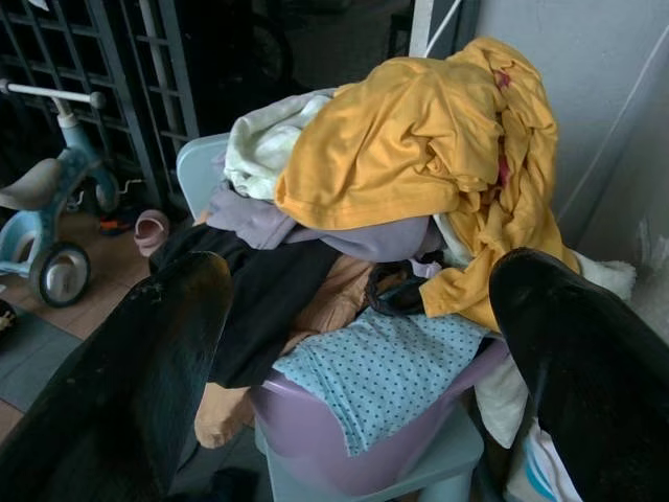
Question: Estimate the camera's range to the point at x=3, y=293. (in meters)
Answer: About 1.143 meters from the camera.

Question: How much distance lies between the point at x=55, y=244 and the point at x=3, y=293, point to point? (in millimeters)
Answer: About 242 millimeters apart.

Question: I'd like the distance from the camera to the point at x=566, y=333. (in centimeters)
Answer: 7.3 centimeters or so.

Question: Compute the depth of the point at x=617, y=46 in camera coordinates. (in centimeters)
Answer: About 76.4 centimeters.

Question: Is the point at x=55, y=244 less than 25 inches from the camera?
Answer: Nope.

